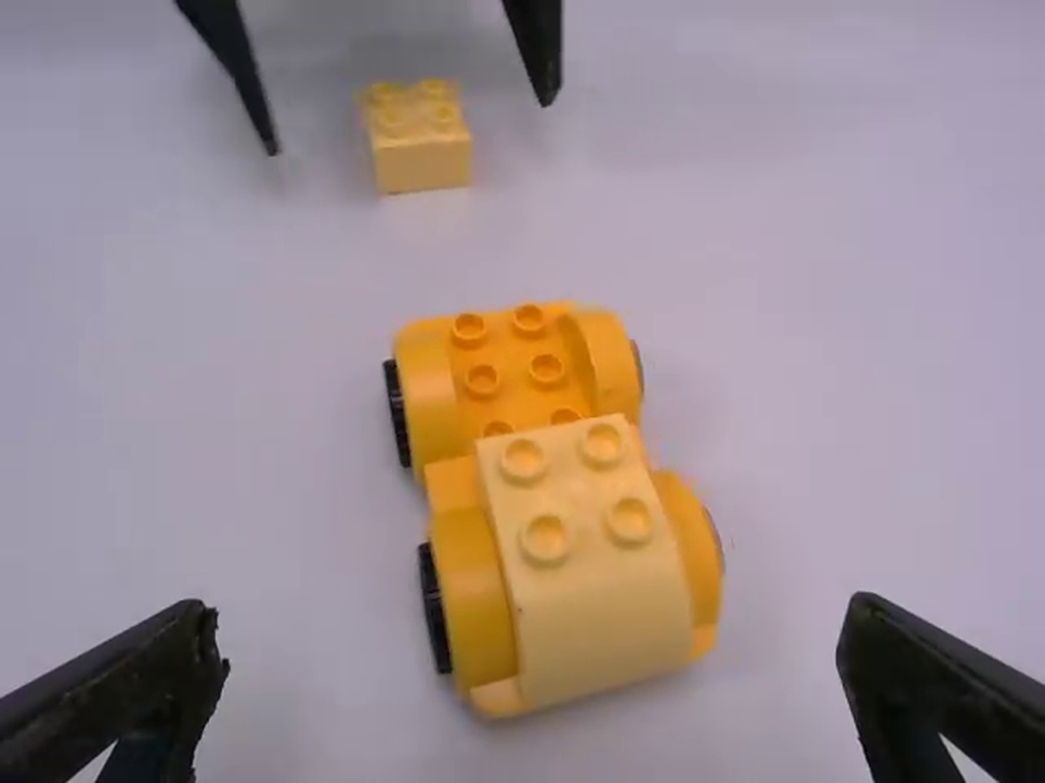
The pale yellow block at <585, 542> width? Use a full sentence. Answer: In reality, the pale yellow block at <585, 542> is 1.2 inches wide.
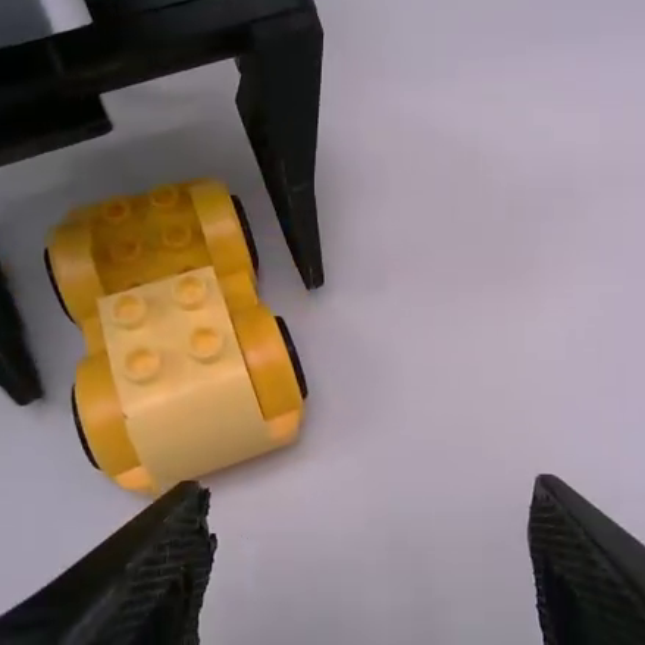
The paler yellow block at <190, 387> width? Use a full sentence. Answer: In reality, the paler yellow block at <190, 387> is 2.0 inches wide.
